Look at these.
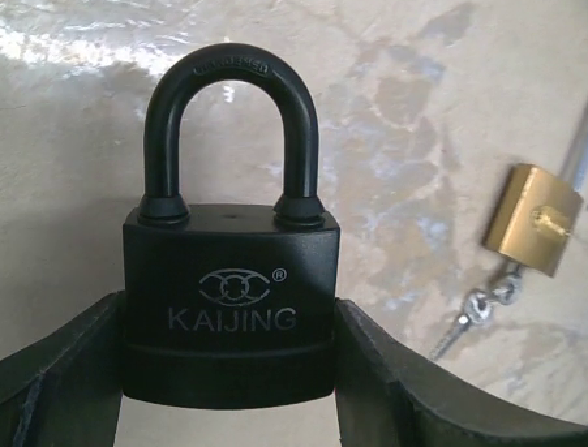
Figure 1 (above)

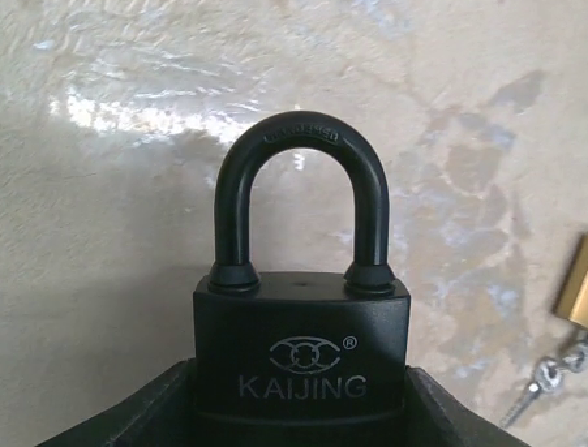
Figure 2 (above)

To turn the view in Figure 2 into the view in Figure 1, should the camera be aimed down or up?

down

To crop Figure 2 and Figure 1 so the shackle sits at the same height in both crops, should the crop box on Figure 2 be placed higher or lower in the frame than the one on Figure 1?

lower

